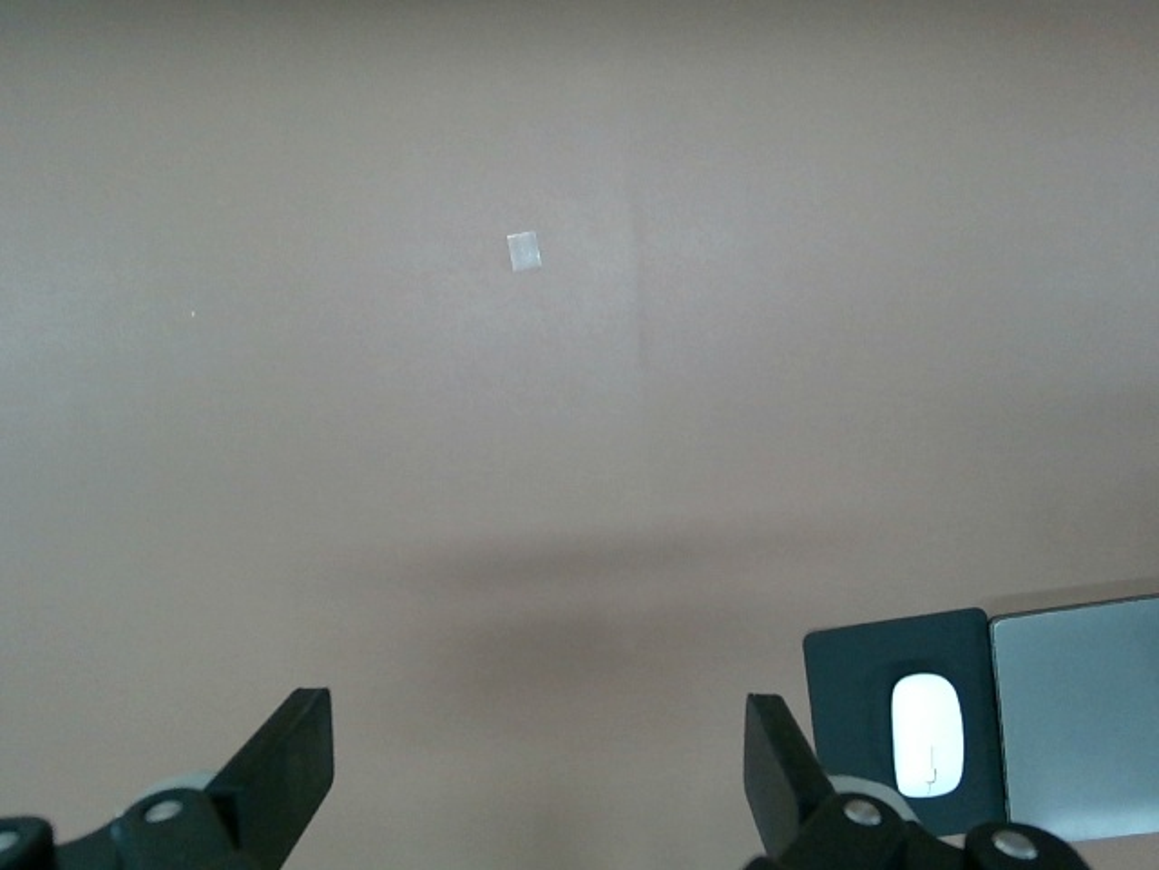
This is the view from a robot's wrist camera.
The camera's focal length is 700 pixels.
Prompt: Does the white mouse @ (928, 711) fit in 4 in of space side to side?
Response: Yes.

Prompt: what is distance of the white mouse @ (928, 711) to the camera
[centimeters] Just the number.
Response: 60.5

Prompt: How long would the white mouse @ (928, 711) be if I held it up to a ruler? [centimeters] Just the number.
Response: 11.1

